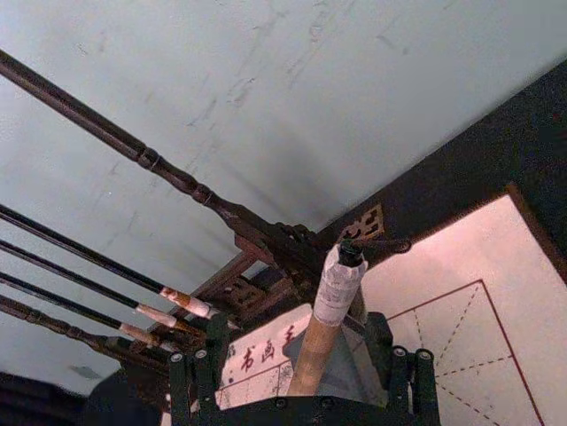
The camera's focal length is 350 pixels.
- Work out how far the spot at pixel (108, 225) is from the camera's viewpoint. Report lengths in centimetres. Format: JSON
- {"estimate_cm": 43.9}
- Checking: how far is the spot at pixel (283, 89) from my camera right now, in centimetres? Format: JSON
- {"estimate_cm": 30.2}
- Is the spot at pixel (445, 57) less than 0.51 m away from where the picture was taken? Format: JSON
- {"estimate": true}
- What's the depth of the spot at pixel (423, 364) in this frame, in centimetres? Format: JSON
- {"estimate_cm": 13.2}
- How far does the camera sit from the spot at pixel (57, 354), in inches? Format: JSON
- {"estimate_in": 28.7}
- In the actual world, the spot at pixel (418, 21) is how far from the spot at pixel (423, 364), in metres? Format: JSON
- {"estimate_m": 0.242}
